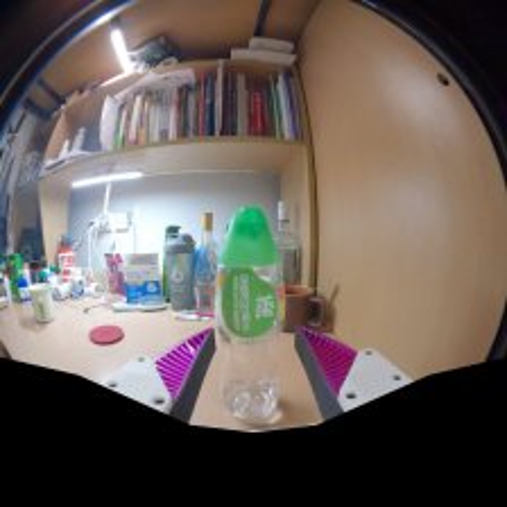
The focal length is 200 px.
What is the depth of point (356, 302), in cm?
32.6
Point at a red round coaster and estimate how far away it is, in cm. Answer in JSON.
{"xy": [102, 333], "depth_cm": 30.4}
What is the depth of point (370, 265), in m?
0.292
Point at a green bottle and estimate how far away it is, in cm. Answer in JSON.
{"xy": [250, 297], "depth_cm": 14.5}
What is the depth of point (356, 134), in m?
0.281
